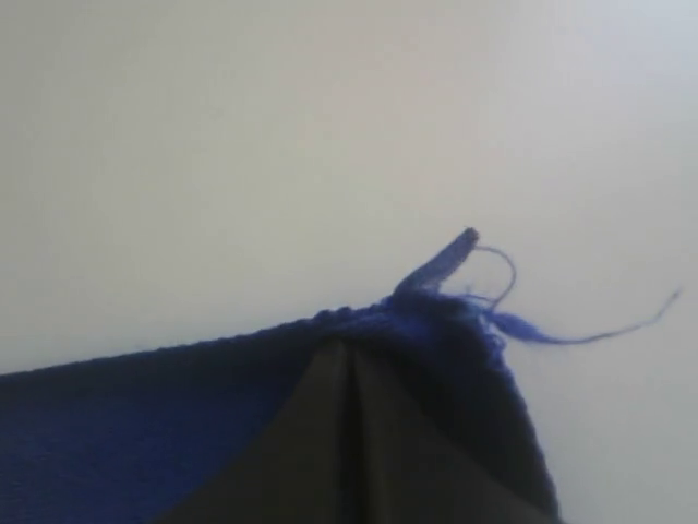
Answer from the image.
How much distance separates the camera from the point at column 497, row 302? About 12.9 centimeters.
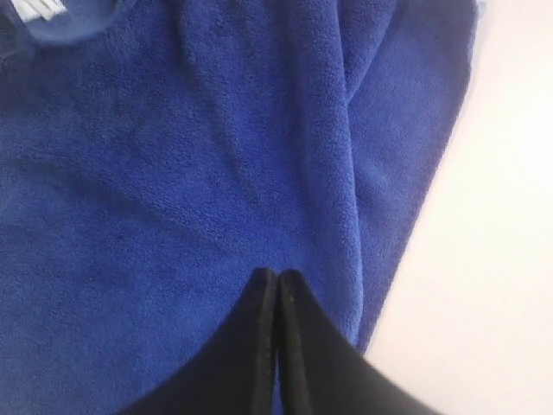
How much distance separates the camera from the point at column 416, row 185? About 22.0 centimeters.
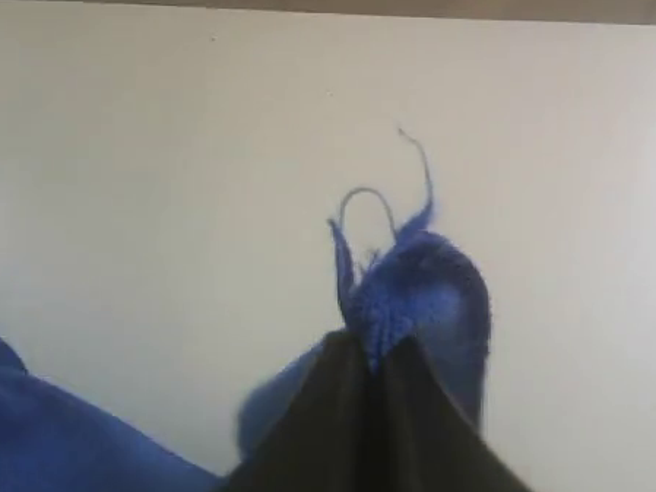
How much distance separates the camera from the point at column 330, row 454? About 8.2 centimeters.
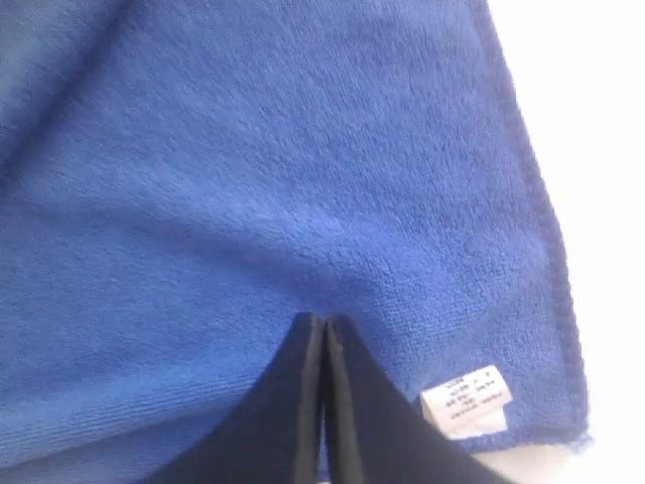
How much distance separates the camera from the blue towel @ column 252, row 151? About 16.0 centimeters.
